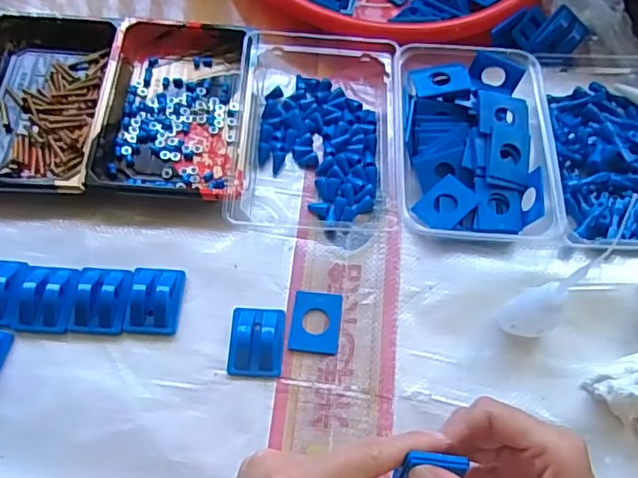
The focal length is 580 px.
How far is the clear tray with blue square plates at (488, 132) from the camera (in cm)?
43.4
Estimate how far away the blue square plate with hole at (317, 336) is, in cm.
38.4
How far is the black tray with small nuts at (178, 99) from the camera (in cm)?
43.7
